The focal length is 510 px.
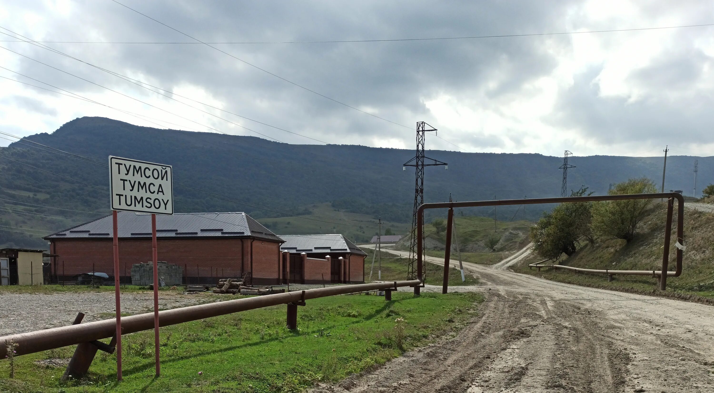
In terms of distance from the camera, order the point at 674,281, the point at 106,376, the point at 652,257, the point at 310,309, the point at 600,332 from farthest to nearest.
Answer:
the point at 652,257 > the point at 674,281 > the point at 310,309 > the point at 600,332 > the point at 106,376

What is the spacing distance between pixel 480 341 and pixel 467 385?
4.14 metres

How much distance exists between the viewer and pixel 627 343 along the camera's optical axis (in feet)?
35.5

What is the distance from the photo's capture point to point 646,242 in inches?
1505

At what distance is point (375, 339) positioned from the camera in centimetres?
1108

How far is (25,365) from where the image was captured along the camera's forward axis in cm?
744

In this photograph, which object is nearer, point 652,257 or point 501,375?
point 501,375

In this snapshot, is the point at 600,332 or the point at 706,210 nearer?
the point at 600,332

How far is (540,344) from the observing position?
1088cm

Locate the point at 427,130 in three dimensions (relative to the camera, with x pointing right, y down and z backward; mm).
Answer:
(6137, -5730, -44219)

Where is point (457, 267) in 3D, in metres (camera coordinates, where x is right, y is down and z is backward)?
(12.75, 9.00, -64.06)

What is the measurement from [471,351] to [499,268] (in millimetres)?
61488

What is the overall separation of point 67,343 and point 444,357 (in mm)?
6571

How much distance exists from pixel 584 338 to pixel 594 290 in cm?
1831

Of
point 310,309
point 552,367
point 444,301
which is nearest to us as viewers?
point 552,367

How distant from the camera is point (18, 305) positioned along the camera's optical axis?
63.5 feet

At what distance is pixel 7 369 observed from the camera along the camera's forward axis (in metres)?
6.93

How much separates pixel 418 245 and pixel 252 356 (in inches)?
706

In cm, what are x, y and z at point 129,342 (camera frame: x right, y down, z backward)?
(-441, 282, -977)

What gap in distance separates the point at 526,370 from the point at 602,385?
1.29 m

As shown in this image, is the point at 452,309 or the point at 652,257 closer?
the point at 452,309

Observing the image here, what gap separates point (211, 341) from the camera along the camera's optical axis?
1041cm

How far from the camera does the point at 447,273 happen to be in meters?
26.8
